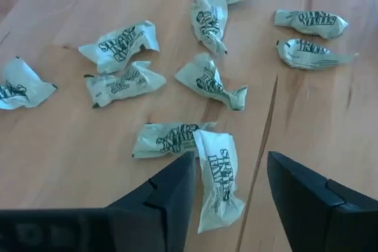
Question: to reach the sachet at (217, 177) the gripper should move how much each direction in its frame
Answer: 0.9 centimeters to the left, 1.8 centimeters down, 1.4 centimeters forward

